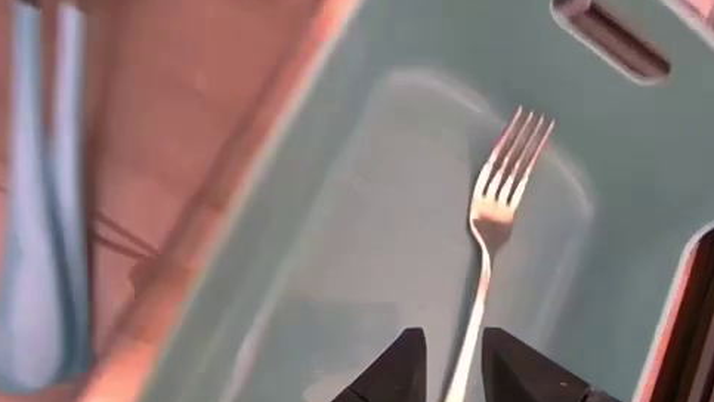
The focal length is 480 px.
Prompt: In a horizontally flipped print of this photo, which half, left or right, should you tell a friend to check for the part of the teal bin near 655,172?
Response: left

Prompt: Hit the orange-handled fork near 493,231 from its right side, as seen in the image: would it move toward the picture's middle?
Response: yes

